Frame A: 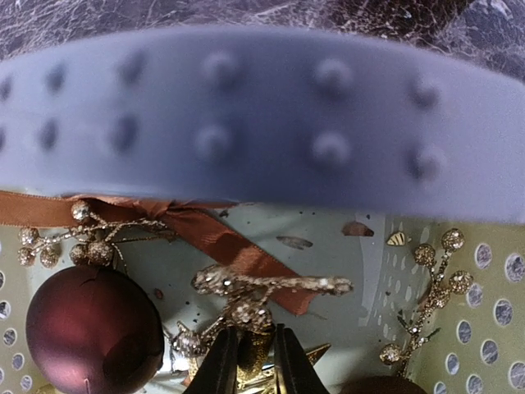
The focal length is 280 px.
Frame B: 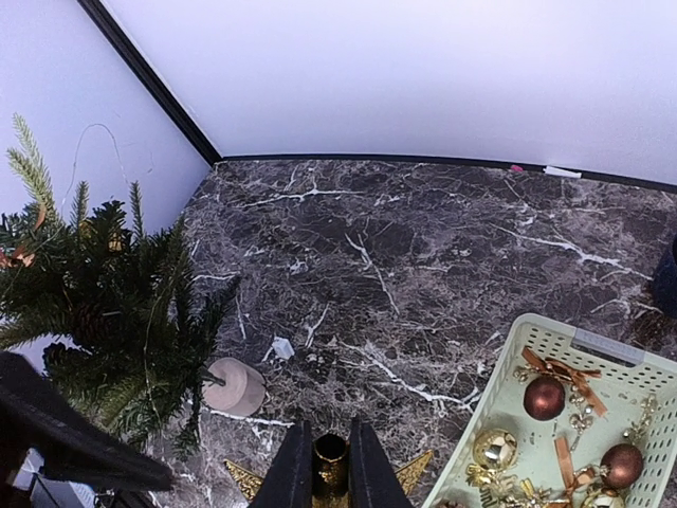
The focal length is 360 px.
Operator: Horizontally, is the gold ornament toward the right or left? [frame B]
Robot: right
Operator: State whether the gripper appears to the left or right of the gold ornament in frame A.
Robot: left
